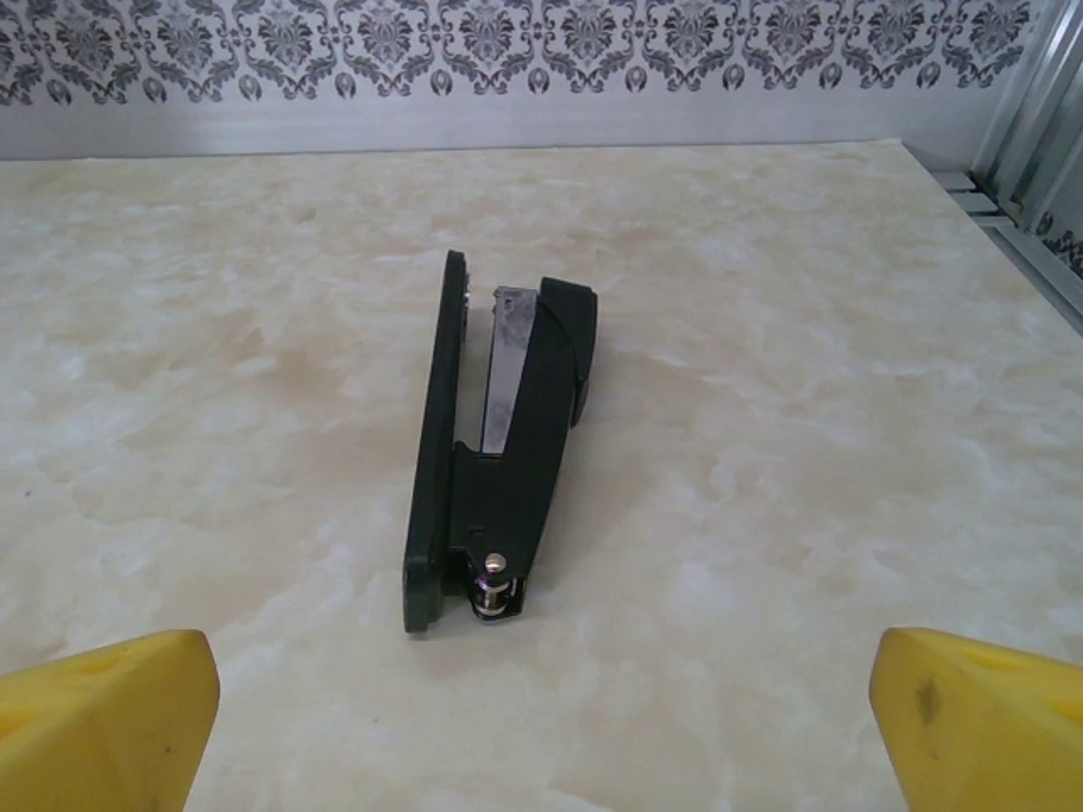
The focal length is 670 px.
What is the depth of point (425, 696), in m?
0.181
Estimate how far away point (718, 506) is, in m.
0.226
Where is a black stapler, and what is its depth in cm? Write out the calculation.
Pixel: (510, 440)
Opposite edges: (421, 440), (560, 460)
Size in pixels = √((560 − 421)² + (460 − 440)²) = 140 px
Physical size ≈ 4.3 cm
Depth = focal length × physical size ÷ size in pixels = 670 × 4.3 ÷ 140 = 20.6 cm
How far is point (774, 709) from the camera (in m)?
0.177
